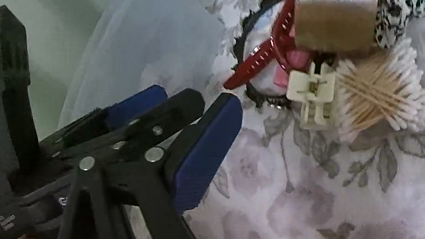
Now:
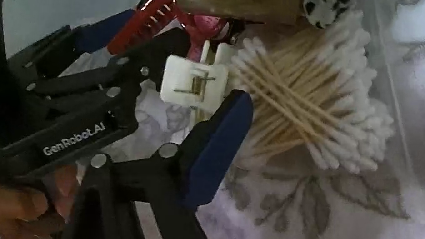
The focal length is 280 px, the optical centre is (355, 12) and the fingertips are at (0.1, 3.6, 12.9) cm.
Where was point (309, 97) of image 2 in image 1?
[385, 88]
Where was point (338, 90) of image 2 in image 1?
[402, 83]
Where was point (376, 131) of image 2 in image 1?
out of view
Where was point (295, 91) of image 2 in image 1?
[376, 86]
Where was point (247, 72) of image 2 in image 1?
[343, 79]
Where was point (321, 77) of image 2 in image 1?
[391, 77]
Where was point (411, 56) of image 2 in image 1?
out of view
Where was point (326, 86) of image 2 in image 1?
[395, 81]
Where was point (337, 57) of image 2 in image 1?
[400, 65]
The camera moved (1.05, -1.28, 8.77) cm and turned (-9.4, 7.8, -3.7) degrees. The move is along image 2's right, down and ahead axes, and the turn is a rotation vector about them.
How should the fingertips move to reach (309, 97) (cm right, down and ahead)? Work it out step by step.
Same point in image 1: (385, 88)
Lens distortion: small
With the camera's turn undone = (385, 88) rotated by (9.4, -7.8, 3.7) degrees = (343, 41)
Parallax in y = 41 - 97 = -56 px
Pixels from centre = 41 - 12 = 29 px
Depth = (focal length * move down - pixels from centre * move ahead) / parallax = (280 * (-1.28) - 29 * 8.77) / (-56) = (-358.4 - 254.33) / (-56) = -612.73 / (-56) = 10.9 cm
Right of the camera: about -1.9 cm
Down from the camera: about 3.5 cm
Offset = (right, down, depth) - fingertips = (-1.9, 3.5, 10.9) - (0.1, 3.6, 12.9) = (-2.0, -0.1, -2.0) cm
Is that point where the fingertips would close? maybe
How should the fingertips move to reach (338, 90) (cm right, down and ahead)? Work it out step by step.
Same point in image 1: (402, 83)
Lens distortion: small
With the camera's turn undone = (402, 83) rotated by (9.4, -7.8, 3.7) degrees = (360, 37)
Parallax in y = 37 - 90 = -53 px
Pixels from centre = 37 - 12 = 25 px
Depth = (focal length * move down - pixels from centre * move ahead) / parallax = (280 * (-1.28) - 25 * 8.77) / (-53) = (-358.4 - 219.25) / (-53) = -577.65 / (-53) = 10.9 cm
Right of the camera = (x - centre x) * depth / focal length = (338 - 355) * 10.9 / 280 = -0.7 cm
Down from the camera = (y - centre y) * depth / focal length = (90 - 12) * 10.9 / 280 = 3.0 cm
Offset = (right, down, depth) - fingertips = (-0.7, 3.0, 10.9) - (0.1, 3.6, 12.9) = (-0.8, -0.6, -2.0) cm
Is that point where the fingertips would close? maybe
